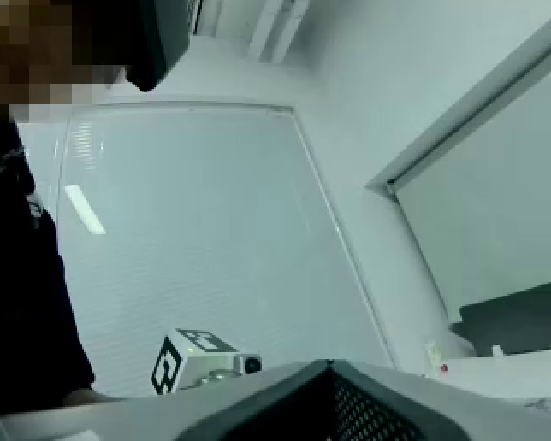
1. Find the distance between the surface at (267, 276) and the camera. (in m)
Approx. 1.03 m
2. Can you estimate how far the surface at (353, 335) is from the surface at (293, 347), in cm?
Approx. 28 cm
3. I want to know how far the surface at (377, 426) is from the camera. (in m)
Approx. 0.06 m
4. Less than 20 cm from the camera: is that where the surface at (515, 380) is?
No
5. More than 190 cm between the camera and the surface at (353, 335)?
No
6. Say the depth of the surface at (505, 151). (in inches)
Approx. 30 in
